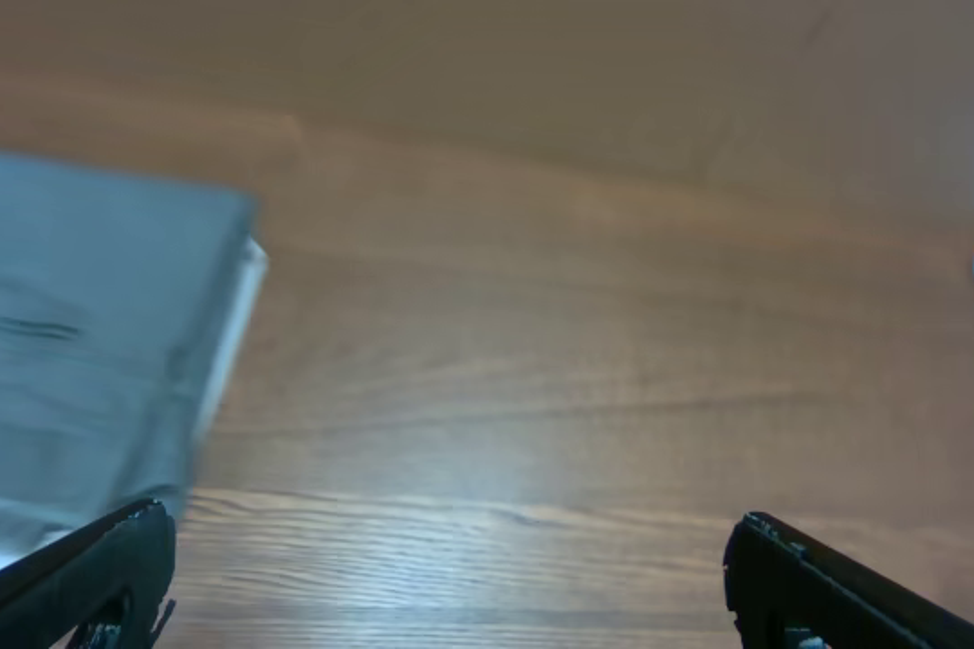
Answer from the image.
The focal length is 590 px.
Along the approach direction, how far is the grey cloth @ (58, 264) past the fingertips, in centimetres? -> Roughly 27.8 centimetres.
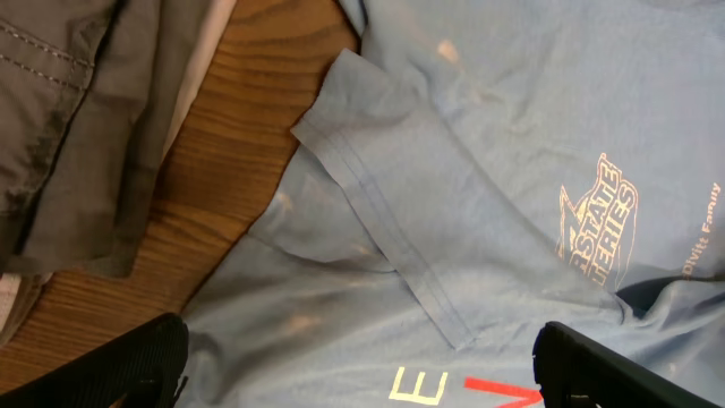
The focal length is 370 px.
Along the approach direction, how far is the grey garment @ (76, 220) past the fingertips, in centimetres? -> Roughly 4.3 centimetres.
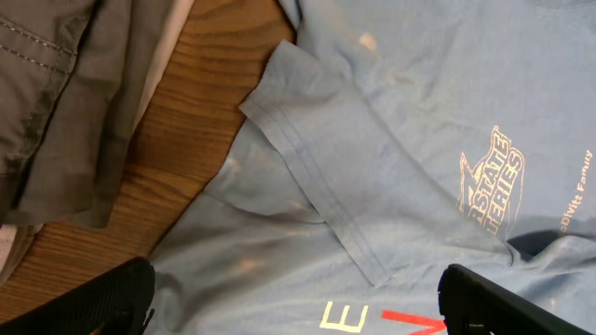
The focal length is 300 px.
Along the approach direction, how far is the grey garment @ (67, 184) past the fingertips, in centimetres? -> Roughly 4.3 centimetres.
